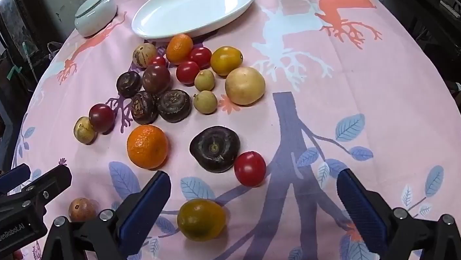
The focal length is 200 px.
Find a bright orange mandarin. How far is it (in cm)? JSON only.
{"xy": [147, 146], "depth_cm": 17.4}
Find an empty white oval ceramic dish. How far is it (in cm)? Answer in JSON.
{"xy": [191, 7], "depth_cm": 36.5}
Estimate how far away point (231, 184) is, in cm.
18.8
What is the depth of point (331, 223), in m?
0.158
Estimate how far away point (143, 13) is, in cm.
34.9
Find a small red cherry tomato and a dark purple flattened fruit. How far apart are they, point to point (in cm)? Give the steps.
Small red cherry tomato: at (250, 168), depth ≈ 17.3 cm
Dark purple flattened fruit: at (214, 148), depth ≈ 18.8 cm
Gap across the image ≈ 3.7 cm
Depth gap = 18.8 − 17.3 = 1.5 cm
Distance = √(gap across the image² + depth gap²) = √(3.7² + 1.5²) = 4.0 cm
